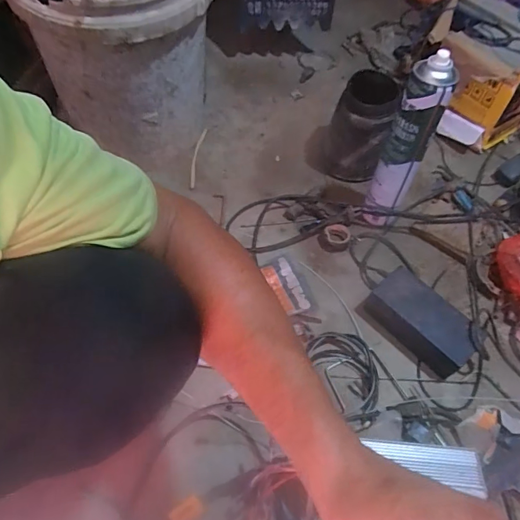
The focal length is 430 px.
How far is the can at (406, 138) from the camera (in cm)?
69.4
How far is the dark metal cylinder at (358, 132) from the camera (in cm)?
83.7
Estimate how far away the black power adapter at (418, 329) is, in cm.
66.8
